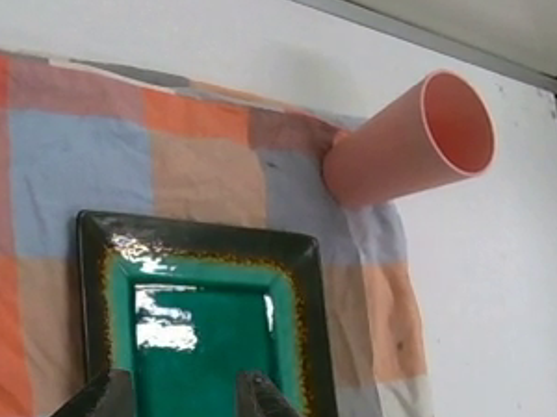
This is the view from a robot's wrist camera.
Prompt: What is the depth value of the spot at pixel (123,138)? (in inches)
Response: 20.6

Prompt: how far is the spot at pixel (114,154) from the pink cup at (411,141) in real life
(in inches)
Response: 8.8

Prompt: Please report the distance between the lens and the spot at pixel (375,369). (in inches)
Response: 24.1

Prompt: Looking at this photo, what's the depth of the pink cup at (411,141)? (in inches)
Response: 22.5

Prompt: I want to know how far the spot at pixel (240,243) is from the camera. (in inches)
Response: 21.8

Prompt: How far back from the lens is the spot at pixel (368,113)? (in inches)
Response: 28.6

